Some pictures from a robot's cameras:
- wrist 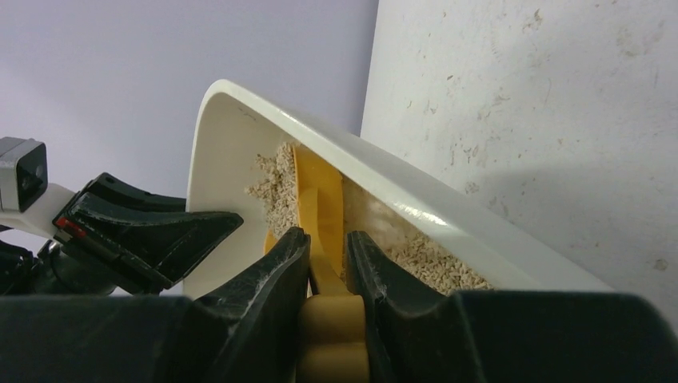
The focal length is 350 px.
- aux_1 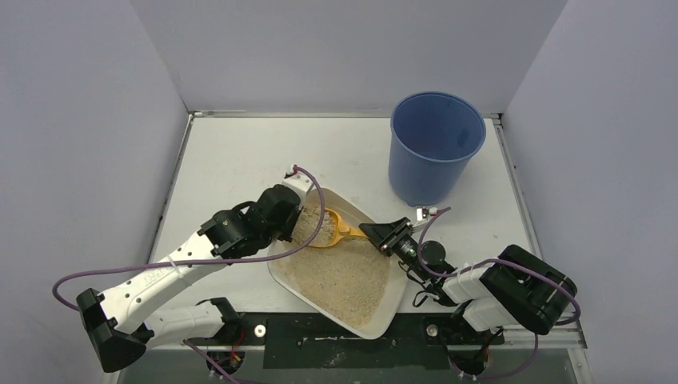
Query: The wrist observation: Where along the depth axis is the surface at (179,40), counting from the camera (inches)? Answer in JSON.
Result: {"answer_in": 28.7}
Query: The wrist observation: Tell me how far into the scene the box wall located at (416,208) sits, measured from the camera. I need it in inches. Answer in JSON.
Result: {"answer_in": 4.1}
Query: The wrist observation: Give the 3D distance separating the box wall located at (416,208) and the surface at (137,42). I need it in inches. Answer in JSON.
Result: {"answer_in": 32.1}
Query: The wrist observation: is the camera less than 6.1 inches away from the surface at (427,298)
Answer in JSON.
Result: {"answer": true}
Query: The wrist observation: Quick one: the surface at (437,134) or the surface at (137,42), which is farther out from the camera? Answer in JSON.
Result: {"answer": "surface at (137,42)"}
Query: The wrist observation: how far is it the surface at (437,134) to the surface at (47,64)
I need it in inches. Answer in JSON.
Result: {"answer_in": 30.6}
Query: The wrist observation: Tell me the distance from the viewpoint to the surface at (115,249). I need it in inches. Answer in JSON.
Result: {"answer_in": 10.6}
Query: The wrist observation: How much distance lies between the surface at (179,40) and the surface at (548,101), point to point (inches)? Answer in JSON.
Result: {"answer_in": 29.0}
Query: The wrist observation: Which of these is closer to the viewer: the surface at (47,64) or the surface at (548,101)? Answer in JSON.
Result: {"answer": "surface at (548,101)"}
